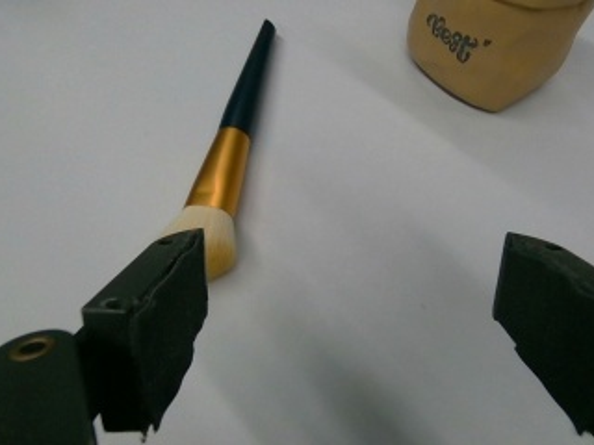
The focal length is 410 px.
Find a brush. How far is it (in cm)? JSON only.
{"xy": [229, 158], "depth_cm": 18.5}
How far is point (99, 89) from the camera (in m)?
0.235
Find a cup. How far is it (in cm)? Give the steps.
Location: (494, 47)
Edge pixels: (411, 56), (565, 56)
Apparent span = 565 - 411 = 154 px
Physical span ≈ 7.5 cm
Distance = focal length * physical span / apparent span = 410 * 7.5 / 154 = 20.0 cm
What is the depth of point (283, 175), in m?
0.197
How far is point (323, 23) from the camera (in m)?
0.257
